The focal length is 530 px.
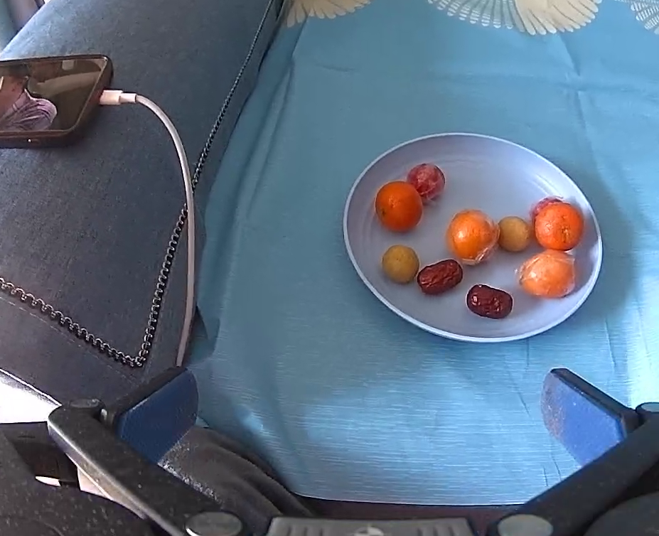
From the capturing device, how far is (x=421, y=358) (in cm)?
34.3

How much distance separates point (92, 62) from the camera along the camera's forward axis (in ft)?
0.975

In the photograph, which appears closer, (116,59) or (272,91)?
(116,59)

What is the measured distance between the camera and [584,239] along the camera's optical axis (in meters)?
0.364

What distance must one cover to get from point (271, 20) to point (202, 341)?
40.9 cm

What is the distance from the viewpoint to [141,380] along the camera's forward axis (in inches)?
11.51

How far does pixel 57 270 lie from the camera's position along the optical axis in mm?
252

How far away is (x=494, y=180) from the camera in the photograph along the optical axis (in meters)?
0.415

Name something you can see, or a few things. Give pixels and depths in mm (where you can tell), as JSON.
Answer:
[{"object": "pale blue plate", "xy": [459, 157], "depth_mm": 426}, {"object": "white charging cable", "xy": [190, 217]}, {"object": "phone", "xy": [5, 99], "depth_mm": 277}, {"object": "blue sofa armrest", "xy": [103, 167], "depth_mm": 288}]

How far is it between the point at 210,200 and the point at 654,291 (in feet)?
1.162

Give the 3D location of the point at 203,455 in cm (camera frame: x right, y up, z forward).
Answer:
(-7.4, -10.8, 28.7)

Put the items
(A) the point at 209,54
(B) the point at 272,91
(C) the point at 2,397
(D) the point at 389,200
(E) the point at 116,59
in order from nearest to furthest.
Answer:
(C) the point at 2,397, (E) the point at 116,59, (D) the point at 389,200, (A) the point at 209,54, (B) the point at 272,91

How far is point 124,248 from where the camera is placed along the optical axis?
296 mm

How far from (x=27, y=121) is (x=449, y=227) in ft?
0.948

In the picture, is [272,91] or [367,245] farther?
[272,91]

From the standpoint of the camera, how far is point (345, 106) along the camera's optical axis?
48.0 cm

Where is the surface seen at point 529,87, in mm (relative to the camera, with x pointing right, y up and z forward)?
(204, 185, 494)

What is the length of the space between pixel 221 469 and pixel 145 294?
11.4 centimetres
